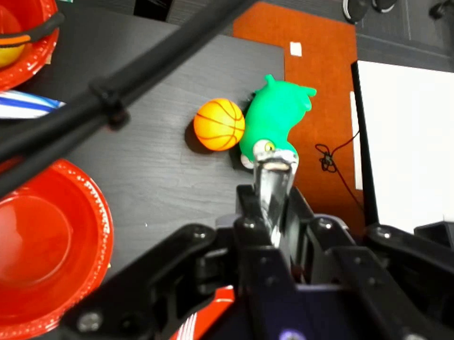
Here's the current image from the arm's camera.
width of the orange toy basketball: 6.3 cm.
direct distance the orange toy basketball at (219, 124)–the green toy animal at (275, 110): 8.3 cm.
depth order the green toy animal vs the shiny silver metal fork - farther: The green toy animal.
